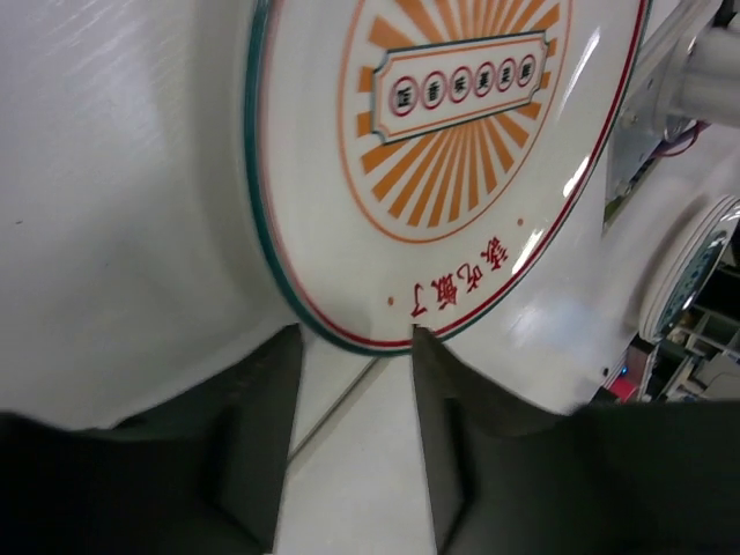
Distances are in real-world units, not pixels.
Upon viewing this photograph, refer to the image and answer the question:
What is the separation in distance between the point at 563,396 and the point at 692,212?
10.55 inches

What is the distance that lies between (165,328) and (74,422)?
35mm

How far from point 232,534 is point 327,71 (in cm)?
11.1

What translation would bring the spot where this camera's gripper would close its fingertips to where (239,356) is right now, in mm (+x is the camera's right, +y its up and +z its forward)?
(-39, -8, 5)

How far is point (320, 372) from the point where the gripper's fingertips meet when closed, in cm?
4.5

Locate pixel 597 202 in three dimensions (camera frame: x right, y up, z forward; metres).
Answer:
(0.152, 0.051, 0.307)

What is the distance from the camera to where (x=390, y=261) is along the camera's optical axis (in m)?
0.178

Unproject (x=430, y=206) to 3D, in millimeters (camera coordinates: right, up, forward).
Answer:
(22, 28, 179)

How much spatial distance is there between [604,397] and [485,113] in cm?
58.1

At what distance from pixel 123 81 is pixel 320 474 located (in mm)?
189

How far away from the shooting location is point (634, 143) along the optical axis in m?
0.293

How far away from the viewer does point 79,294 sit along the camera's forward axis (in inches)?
4.35

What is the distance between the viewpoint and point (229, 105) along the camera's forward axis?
11.3 centimetres

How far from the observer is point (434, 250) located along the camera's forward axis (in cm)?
19.4

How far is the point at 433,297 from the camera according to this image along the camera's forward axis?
0.207 metres

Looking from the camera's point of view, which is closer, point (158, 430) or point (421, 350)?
point (158, 430)

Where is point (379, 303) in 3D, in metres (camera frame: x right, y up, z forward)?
(0.002, -0.010, 0.184)

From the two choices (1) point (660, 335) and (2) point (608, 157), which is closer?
(2) point (608, 157)

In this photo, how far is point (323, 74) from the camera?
0.123 m

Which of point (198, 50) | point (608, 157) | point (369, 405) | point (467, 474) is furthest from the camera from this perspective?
point (608, 157)

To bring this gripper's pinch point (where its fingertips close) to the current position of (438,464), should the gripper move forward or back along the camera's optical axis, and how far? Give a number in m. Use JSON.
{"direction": "back", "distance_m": 0.062}

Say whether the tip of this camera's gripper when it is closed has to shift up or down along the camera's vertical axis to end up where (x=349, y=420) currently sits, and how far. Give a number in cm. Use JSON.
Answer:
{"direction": "down", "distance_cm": 4.9}

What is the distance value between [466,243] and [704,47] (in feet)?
0.672

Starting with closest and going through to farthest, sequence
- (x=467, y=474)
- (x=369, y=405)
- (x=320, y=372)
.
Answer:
(x=467, y=474)
(x=320, y=372)
(x=369, y=405)

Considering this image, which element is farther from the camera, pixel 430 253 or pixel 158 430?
pixel 430 253

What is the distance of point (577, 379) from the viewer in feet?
1.700

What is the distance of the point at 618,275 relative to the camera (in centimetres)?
43.4
